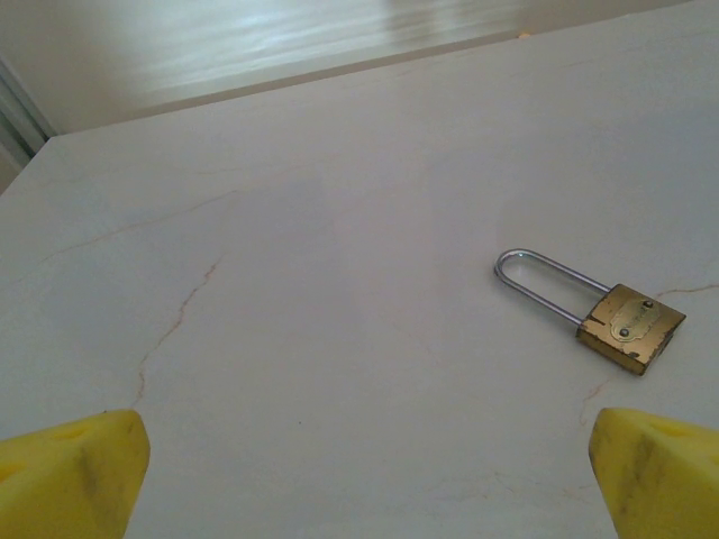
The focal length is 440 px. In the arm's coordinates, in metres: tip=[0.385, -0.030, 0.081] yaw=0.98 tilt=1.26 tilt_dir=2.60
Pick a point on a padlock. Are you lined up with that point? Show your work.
Padlock: pixel (629, 327)
Spot straight below the gripper: (401, 529)
Error right in the picture ~ 0.090 m
Error up in the picture ~ 0.058 m
Picture right, in the arm's axes = (cos(yaw), sin(yaw)) = (cos(0.98), sin(0.98)) = (0.557, 0.830)
Picture up, in the arm's axes = (-sin(yaw), cos(yaw)) = (-0.830, 0.557)
Move = error right * picture right + error up * picture up = 0.090 * (0.557, 0.830) + 0.058 * (-0.830, 0.557) = (0.002, 0.107) m
New position = tip + move = (0.385, -0.030) + (0.002, 0.107) = (0.387, 0.077) m
Distance to move = sqrt(0.002**2 + 0.107**2) = 0.107 m
Lined up (within 0.02 m)? 0.107 >= 0.02, so no
